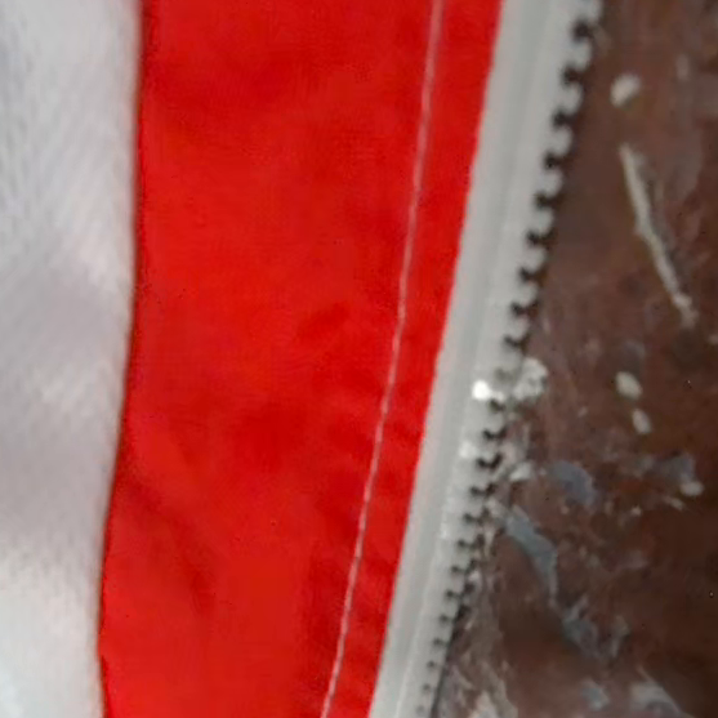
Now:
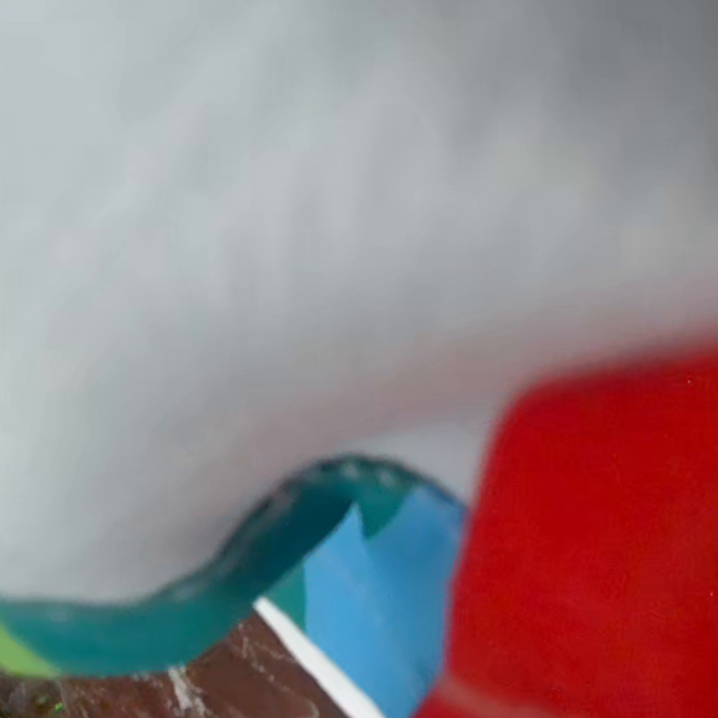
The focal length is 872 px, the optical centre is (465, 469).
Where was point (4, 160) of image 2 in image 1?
out of view
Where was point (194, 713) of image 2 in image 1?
out of view
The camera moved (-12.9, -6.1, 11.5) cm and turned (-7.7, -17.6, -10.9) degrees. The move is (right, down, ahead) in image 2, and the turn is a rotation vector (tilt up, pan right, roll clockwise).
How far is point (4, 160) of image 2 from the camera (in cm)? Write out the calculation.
Match in image 1: out of view, so can't triangulate
Estimated depth ≈ 4.2 cm
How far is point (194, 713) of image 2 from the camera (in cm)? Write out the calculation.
Match in image 1: out of view, so can't triangulate
Estimated depth ≈ 17.2 cm
